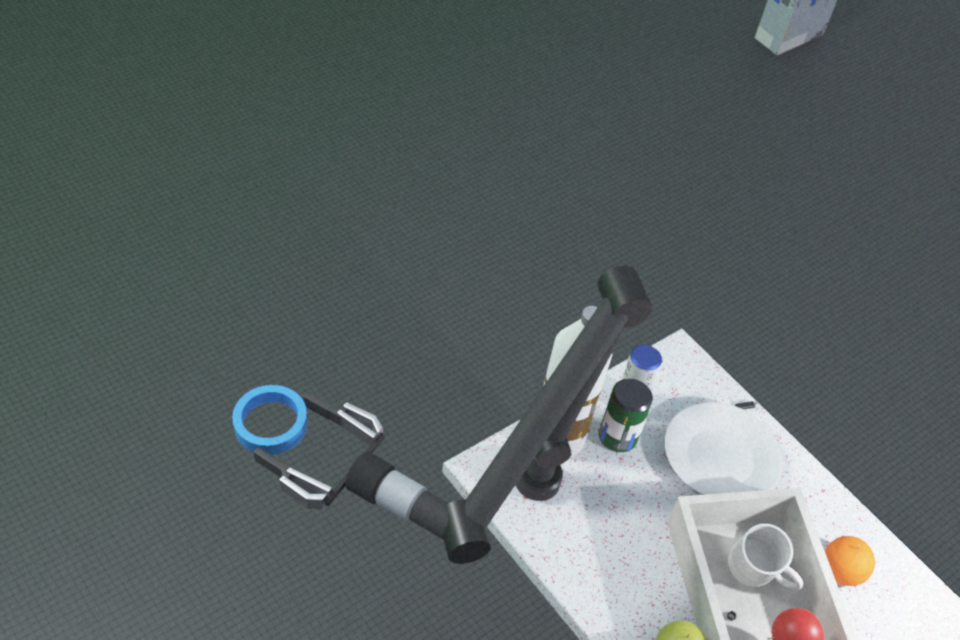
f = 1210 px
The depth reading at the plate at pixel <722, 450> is two hundred one centimetres.
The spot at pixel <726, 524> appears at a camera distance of one hundred ninety-two centimetres.
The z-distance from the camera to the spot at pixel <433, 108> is three hundred fifty-two centimetres.
